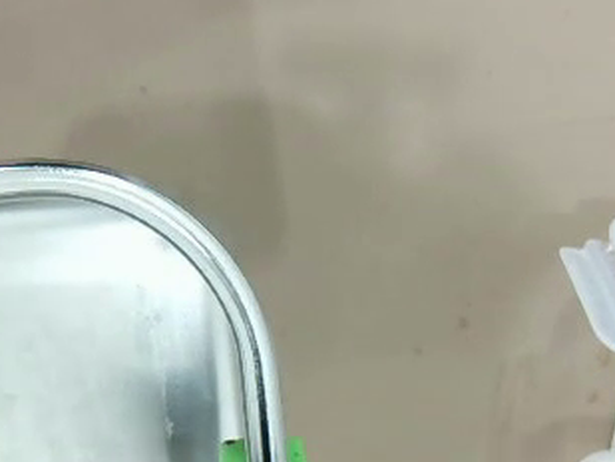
The scene depth at the spot at (309, 16) is 0.34m.
From the viewpoint of this photo, the spot at (410, 293) is 0.35m away.
The spot at (4, 10) lies at a distance from the spot at (309, 16) of about 0.16m.
The spot at (361, 228) and the spot at (410, 293) sit about 0.04m from each other.
